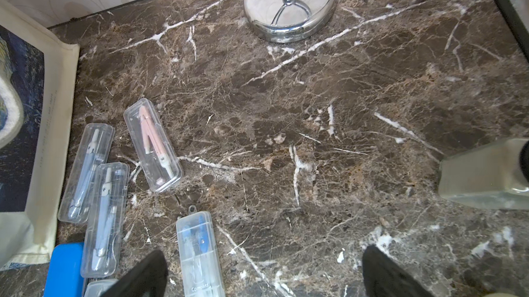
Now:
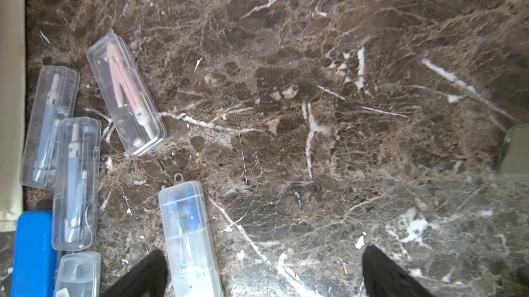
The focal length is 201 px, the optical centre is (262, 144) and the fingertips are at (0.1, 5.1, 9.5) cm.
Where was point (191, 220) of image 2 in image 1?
[202, 244]
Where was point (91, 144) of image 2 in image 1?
[121, 184]
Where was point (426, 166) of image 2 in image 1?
[385, 191]
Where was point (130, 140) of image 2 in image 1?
[154, 180]
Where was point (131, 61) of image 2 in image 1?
[157, 118]
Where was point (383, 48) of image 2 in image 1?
[346, 105]
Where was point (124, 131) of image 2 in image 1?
[149, 172]
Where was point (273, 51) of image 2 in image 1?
[266, 108]
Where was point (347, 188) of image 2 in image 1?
[327, 212]
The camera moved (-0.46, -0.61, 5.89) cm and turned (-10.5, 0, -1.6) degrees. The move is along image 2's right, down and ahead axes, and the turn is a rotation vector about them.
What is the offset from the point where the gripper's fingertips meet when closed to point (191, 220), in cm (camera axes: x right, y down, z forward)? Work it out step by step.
Match in image 1: (202, 244)
Lens distortion: small, but non-square pixels can throw off triangulation
Depth: about 19.4 cm
Right of the camera: about -6.9 cm
Down from the camera: about 6.9 cm
Offset = (right, down, depth) - fingertips = (-6.9, 6.9, 19.4) - (0.1, 5.1, 9.5) = (-7.0, 1.8, 9.9) cm
Is that point where the fingertips would close? no
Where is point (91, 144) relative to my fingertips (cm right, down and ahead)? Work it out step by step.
Match in image 1: (121, 184)
Lens distortion: small
Corrected for the turn = (121, 184) rotated by (10.5, 0, 1.6) degrees = (123, 143)
Disparity in x = 123 - 91 = 32 px
Pixels from centre = 123 - 262 = -139 px
Depth = (focal length * move right - pixels from centre * move ahead) / disparity = (201 * (-0.46) - (-139) * 5.89) / 32 = (-92.46 - (-818.71)) / 32 = 726.25 / 32 = 22.7 cm
Right of the camera = (x - centre x) * depth / focal length = (91 - 262) * 22.7 / 201 = -19.3 cm
Down from the camera = (y - centre y) * depth / focal length = (144 - 144) * 22.7 / 201 = 0.0 cm
Offset = (right, down, depth) - fingertips = (-19.3, 0.0, 22.7) - (0.1, 5.1, 9.5) = (-19.4, -5.1, 13.2) cm
Is that point where the fingertips would close? no
